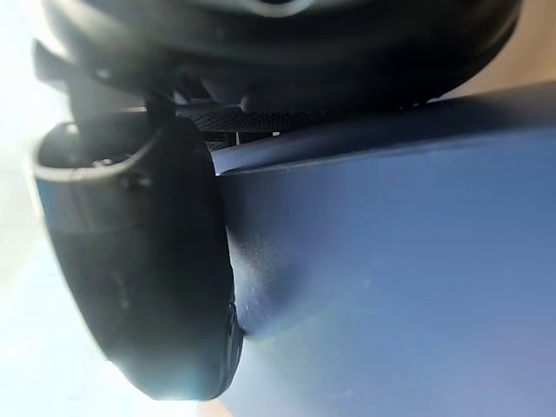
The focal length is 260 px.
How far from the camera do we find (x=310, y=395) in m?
0.074

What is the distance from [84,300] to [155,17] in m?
0.052

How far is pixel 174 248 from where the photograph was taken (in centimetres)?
5.3

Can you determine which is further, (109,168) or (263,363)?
(263,363)

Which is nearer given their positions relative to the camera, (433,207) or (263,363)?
(433,207)

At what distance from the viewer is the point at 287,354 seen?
7.1 cm

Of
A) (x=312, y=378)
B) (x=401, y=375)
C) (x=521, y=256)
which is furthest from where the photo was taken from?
(x=312, y=378)

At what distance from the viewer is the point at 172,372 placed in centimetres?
6.2

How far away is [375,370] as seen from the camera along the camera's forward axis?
0.168ft

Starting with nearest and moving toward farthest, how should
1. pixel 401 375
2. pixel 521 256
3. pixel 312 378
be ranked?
1. pixel 521 256
2. pixel 401 375
3. pixel 312 378

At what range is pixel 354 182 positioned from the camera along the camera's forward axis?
3.7cm

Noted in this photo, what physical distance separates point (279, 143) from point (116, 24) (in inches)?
1.56

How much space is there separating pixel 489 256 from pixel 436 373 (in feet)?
0.083

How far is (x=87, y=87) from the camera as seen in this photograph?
4.5cm

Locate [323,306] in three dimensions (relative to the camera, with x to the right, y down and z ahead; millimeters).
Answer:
(8, 19, 53)

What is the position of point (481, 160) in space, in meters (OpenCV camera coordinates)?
(0.021, -0.006, 0.028)

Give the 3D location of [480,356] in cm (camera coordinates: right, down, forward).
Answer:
(2.9, 2.1, 3.7)

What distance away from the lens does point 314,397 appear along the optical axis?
0.240 ft

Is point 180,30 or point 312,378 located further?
point 312,378

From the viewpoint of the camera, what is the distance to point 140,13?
38 millimetres

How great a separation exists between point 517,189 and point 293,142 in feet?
0.155
